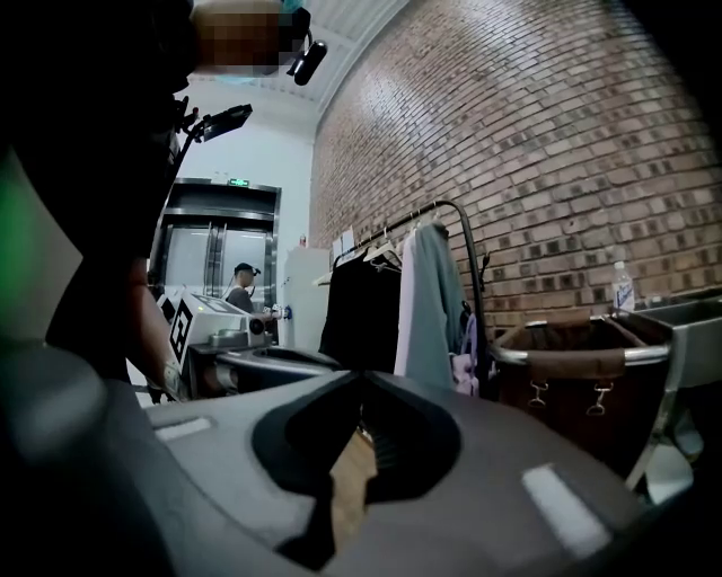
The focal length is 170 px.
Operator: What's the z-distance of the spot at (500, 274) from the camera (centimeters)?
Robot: 57.8 centimeters
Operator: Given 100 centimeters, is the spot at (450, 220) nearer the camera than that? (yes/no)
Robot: yes
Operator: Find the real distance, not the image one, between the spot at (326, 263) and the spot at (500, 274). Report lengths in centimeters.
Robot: 169.7 centimeters
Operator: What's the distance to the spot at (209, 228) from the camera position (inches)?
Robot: 79.6 inches
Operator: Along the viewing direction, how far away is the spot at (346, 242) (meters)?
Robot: 1.643 meters
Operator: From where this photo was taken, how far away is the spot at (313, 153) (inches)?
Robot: 118.3 inches
